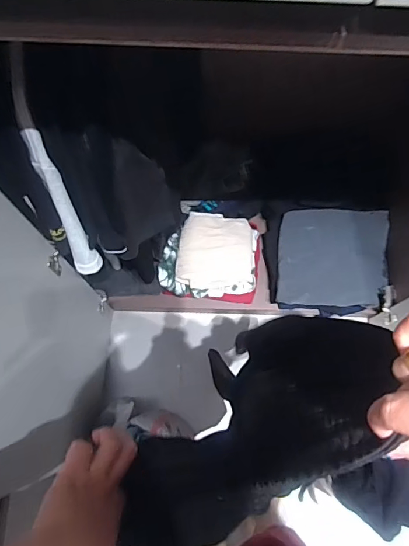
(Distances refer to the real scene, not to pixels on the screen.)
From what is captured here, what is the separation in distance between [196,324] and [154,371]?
18.5cm

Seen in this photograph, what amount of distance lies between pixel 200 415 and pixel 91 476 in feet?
3.01

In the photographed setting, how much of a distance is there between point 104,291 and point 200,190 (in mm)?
397

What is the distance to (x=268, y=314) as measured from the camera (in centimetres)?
125.7

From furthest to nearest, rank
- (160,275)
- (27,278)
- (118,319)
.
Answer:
1. (118,319)
2. (160,275)
3. (27,278)

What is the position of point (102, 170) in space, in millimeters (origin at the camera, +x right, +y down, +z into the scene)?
(-151, -152, 622)

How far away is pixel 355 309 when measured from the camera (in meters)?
1.18

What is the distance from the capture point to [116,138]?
601 mm

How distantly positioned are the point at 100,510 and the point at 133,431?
0.76m

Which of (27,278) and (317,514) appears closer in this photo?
(27,278)

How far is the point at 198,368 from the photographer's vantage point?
49.13 inches

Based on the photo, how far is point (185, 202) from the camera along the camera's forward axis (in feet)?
4.09

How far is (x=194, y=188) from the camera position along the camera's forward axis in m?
1.22

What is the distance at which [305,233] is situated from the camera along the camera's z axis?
120.3cm

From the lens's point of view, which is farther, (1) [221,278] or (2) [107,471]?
(1) [221,278]

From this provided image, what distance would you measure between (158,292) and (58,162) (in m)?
0.66

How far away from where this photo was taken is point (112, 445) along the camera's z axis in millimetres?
353

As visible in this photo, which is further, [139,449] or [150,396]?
[150,396]

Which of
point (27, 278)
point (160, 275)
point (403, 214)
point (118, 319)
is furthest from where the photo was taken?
point (118, 319)

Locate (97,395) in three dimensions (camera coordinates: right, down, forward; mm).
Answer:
(-292, 336, 1154)

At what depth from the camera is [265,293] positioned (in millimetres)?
1249

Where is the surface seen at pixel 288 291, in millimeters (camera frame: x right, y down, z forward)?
(238, 53, 1179)

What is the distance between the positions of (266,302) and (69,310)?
1.943 feet
